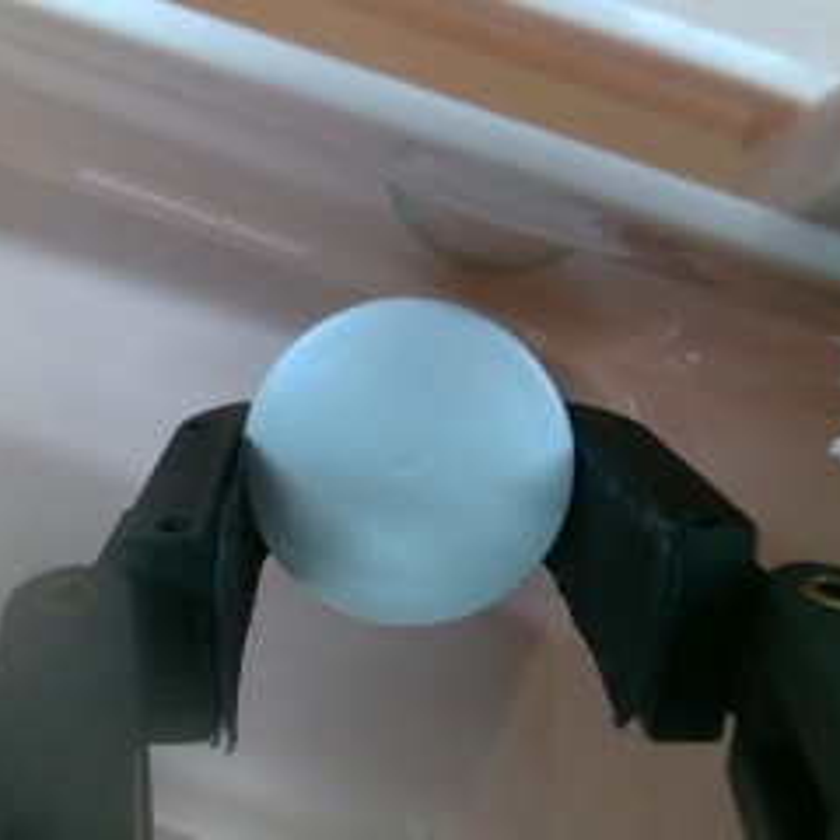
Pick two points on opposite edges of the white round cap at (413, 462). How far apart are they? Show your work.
Actual span ≈ 3.7 cm
Opposite edges: (250, 462), (572, 462)
Span in the image = 572 − 250 = 322 px
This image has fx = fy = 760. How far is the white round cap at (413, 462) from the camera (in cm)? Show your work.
Depth = focal length × actual span ÷ span in the image = 760 × 3.7 ÷ 322 = 8.7 cm
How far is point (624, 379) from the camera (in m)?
0.173
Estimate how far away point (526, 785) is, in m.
0.189
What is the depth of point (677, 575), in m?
0.070
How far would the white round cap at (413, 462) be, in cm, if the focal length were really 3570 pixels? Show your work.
Depth = focal length × actual span ÷ span in the image = 3570 × 3.7 ÷ 322 = 41.0 cm
